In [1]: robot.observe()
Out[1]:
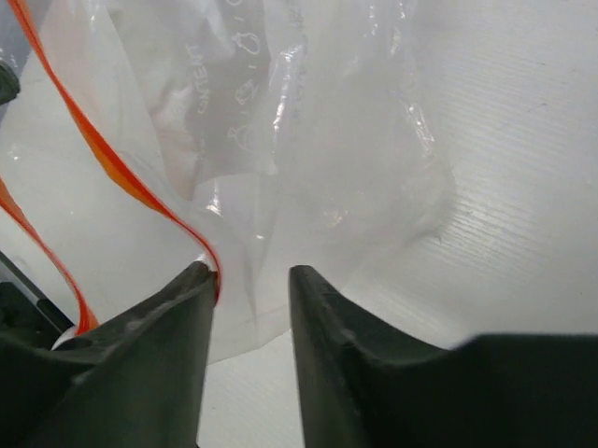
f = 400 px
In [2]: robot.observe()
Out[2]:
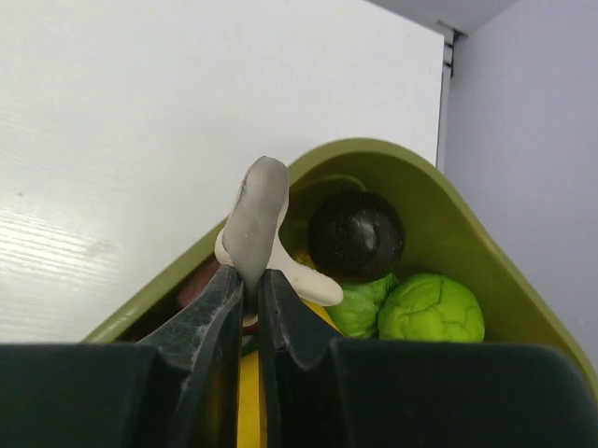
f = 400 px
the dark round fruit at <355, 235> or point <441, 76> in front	The dark round fruit at <355, 235>.
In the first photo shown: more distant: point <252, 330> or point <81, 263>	Point <81, 263>.
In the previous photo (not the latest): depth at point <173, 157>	38.0 centimetres.
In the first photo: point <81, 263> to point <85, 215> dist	5.3 centimetres.
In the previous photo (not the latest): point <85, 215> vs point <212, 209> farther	Point <85, 215>.
